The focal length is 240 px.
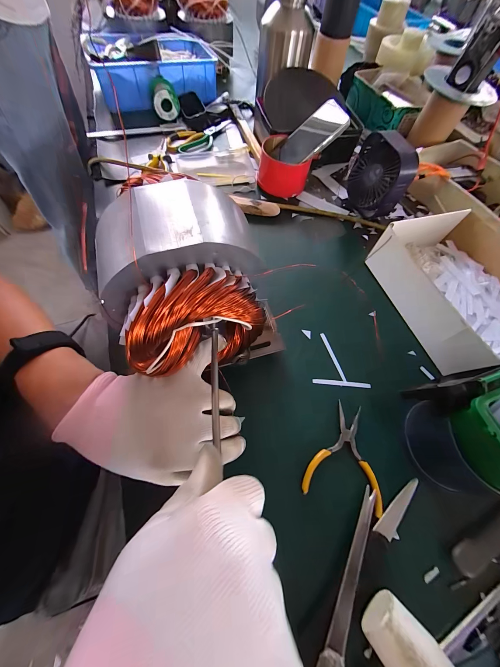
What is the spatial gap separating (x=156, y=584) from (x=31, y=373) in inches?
8.08

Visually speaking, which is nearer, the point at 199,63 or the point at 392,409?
the point at 392,409

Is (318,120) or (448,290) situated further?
(318,120)

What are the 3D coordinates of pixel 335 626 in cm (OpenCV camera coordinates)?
(7.5, 25.8, 21.6)

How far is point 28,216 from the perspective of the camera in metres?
1.354

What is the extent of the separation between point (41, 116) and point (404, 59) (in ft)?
3.184

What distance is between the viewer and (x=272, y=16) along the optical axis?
520mm

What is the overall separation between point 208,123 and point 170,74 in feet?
0.474

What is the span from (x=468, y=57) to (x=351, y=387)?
0.671m

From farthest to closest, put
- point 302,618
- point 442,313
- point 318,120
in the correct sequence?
point 318,120 → point 442,313 → point 302,618

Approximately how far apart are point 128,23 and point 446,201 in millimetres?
880

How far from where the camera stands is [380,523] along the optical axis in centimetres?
25.7

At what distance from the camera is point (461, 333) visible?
30.5 cm

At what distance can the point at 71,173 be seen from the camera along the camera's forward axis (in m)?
0.683

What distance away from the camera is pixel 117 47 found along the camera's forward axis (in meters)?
0.573

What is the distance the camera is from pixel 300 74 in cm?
55.5

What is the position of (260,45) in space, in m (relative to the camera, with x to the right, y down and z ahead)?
(0.023, -0.628, 0.532)

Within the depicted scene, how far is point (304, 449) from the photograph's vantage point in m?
0.307

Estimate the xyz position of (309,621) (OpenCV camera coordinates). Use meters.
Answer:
(0.054, 0.262, 0.222)

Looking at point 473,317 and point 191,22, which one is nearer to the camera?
point 473,317

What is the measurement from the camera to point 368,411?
0.321 m

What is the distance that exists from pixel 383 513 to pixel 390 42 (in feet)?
3.697

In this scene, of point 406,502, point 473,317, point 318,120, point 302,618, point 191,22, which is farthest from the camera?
point 191,22
